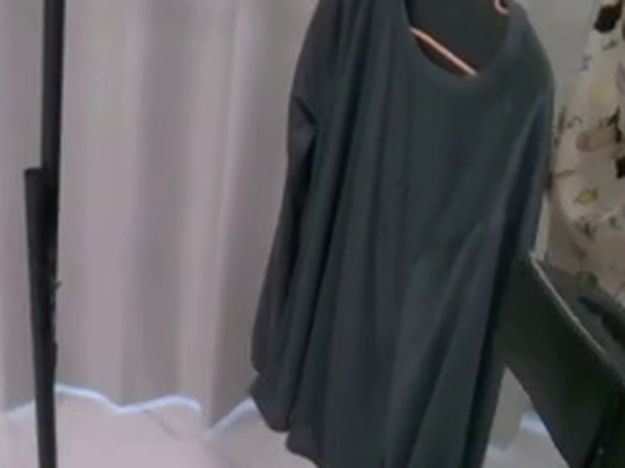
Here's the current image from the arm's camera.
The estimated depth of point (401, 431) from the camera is 96cm.
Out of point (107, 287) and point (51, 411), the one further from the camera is point (107, 287).
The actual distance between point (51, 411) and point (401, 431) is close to 41cm.
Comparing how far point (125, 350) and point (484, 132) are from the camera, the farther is point (125, 350).
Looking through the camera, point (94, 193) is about 150cm away.
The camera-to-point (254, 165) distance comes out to 150cm.
